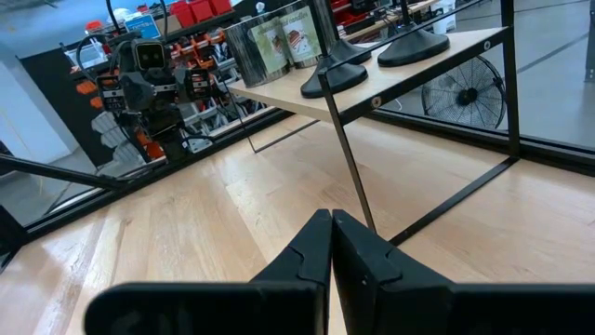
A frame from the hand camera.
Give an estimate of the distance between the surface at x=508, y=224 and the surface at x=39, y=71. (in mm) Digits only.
5401
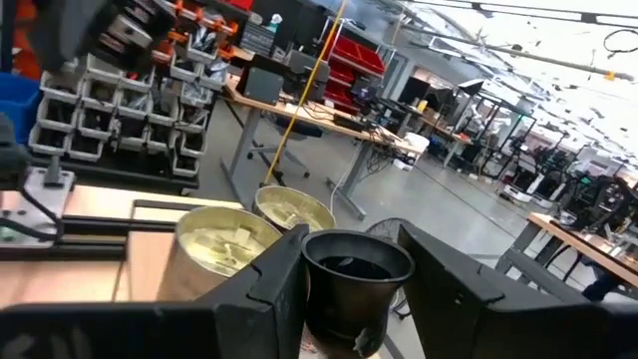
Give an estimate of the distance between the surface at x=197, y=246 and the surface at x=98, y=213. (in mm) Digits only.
379
